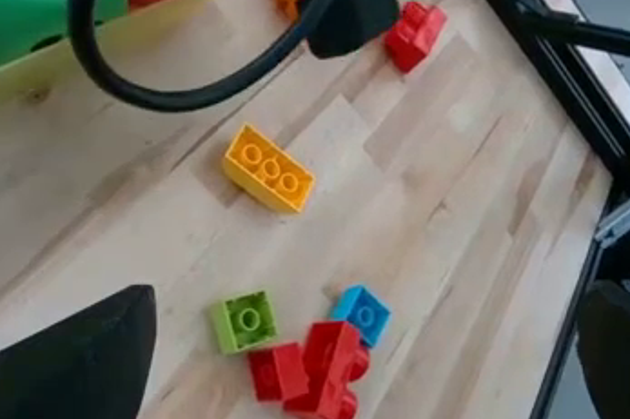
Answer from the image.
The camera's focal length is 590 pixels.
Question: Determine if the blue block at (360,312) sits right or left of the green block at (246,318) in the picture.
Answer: right

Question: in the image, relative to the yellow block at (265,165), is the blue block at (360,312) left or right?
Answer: right

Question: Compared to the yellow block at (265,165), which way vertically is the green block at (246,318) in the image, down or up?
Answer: down

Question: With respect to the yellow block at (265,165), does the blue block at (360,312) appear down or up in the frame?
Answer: down

